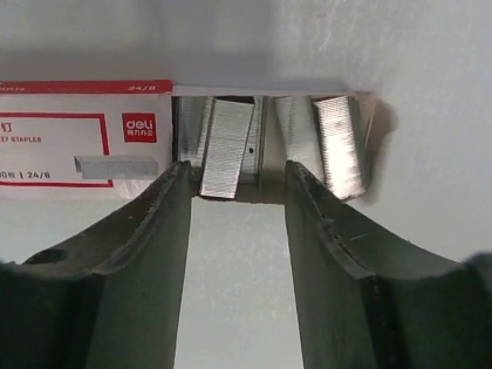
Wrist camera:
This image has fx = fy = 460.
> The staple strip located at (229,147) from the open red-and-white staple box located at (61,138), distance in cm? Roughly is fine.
5
